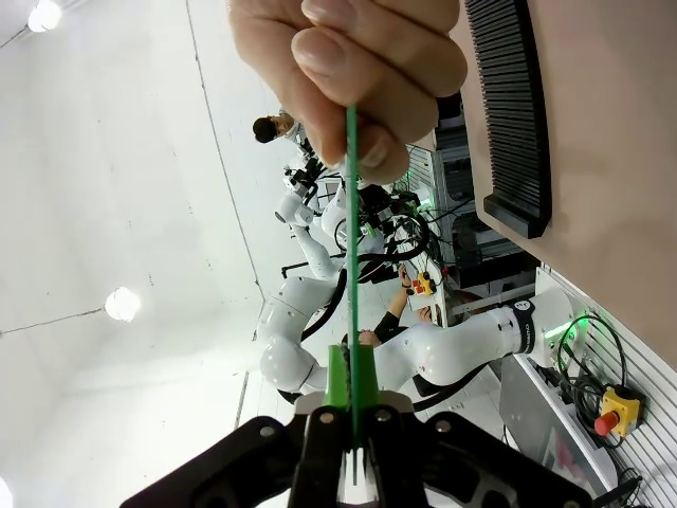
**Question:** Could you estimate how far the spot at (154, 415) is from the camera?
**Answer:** It's 361.4 centimetres away.

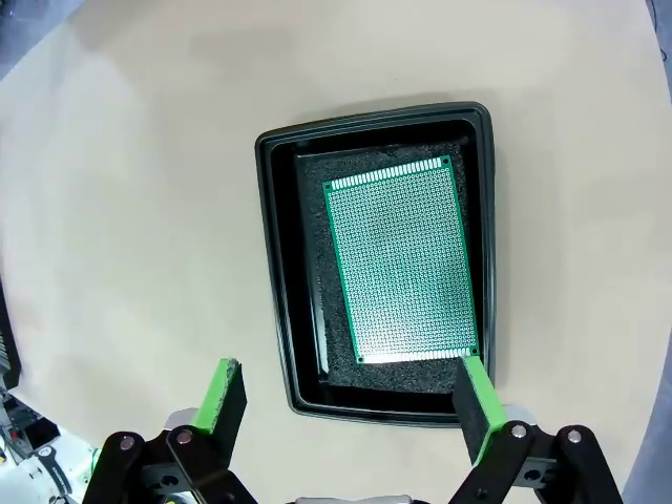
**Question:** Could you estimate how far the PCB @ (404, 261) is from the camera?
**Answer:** It's 22.1 centimetres away.

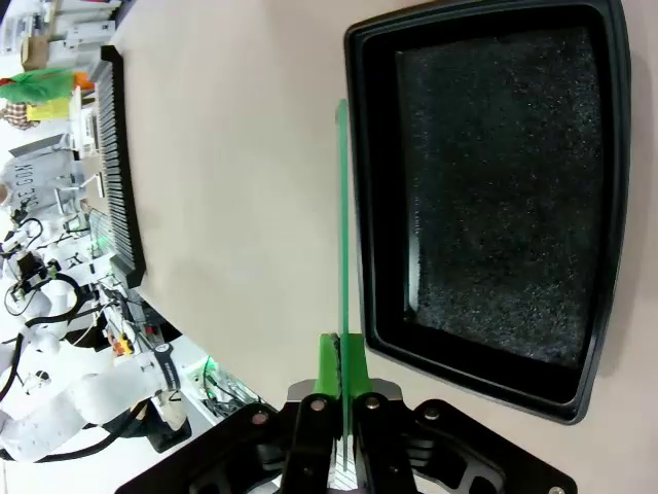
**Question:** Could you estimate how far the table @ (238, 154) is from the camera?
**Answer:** It's 33.2 centimetres away.

